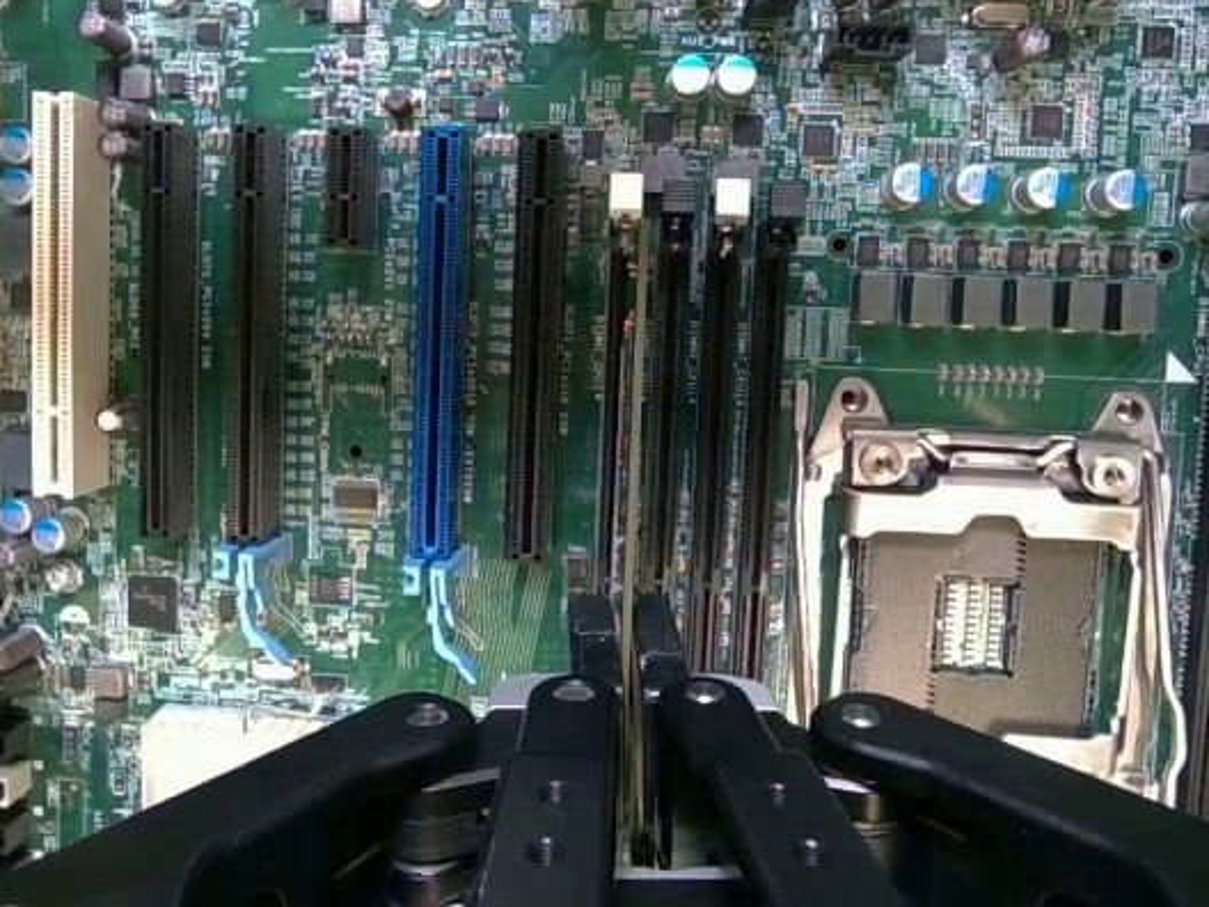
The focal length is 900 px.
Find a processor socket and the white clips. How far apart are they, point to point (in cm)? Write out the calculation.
Processor socket: pixel (972, 596), depth ≈ 19.0 cm
White clips: pixel (621, 193), depth ≈ 17.6 cm
Offset across the image ≈ 11.2 cm
Depth offset = 19.0 - 17.6 = 1.4 cm
Distance = √(offset across the image² + depth offset²) = √(11.2² + 1.4²) = 11.3 cm
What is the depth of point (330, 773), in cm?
8.9
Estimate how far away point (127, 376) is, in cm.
20.3
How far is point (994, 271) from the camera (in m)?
0.187
